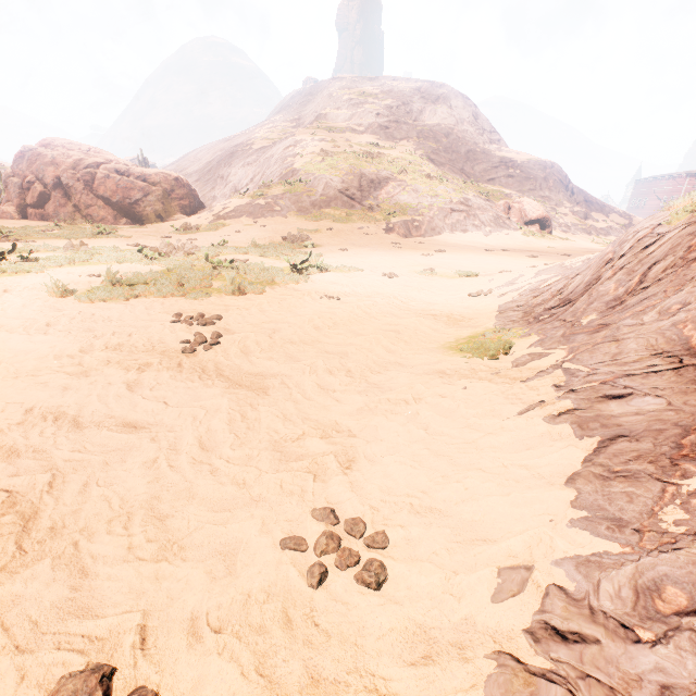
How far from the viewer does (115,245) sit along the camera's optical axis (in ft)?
42.8

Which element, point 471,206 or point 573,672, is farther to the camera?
point 471,206

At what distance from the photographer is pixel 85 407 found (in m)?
3.28

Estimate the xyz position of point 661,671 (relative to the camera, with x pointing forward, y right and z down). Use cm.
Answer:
(114, 103, 106)

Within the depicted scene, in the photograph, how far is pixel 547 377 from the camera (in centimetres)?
309

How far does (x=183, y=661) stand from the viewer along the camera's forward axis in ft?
4.90

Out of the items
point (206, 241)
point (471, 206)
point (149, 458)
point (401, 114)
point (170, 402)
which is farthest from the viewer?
point (401, 114)

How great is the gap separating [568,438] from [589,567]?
979 millimetres

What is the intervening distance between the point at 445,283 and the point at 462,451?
8118mm

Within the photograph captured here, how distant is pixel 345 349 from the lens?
4.96m

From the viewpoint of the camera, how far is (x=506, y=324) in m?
5.45

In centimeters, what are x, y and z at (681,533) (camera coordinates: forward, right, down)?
(149, 143, 80)

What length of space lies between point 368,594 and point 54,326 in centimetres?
590

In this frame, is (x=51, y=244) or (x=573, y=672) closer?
(x=573, y=672)

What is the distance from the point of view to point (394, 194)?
27031 mm

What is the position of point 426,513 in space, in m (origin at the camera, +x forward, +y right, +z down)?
(2.04, 0.46, 0.97)

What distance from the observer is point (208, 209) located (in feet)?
76.8

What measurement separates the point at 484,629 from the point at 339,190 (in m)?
27.0

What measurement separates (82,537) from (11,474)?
97 cm

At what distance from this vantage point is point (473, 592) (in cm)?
158

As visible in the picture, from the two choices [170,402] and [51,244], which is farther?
[51,244]

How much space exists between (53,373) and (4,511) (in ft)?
6.94

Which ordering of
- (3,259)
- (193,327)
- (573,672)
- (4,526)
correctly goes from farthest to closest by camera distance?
(3,259) > (193,327) > (4,526) > (573,672)
